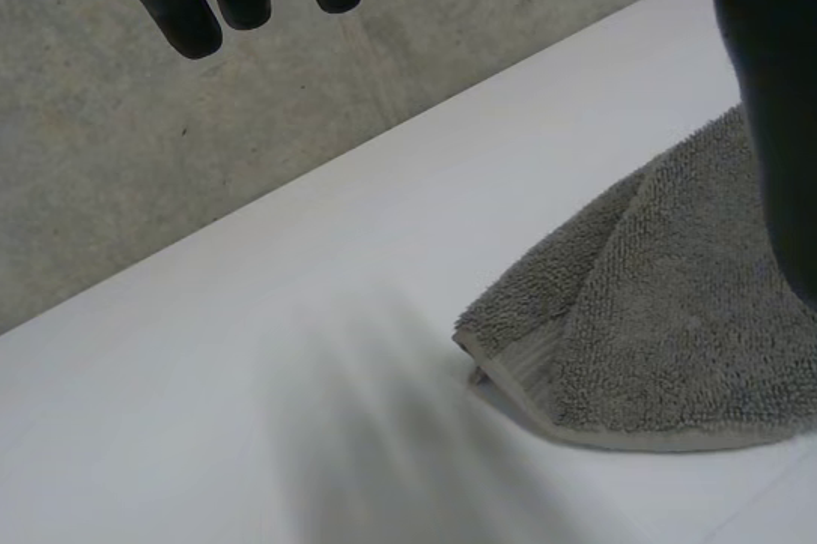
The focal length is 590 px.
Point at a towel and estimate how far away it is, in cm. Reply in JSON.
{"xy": [599, 331], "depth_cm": 29.1}
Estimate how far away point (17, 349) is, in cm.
53.9
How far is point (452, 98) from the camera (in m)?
0.699
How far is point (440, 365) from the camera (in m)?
0.330
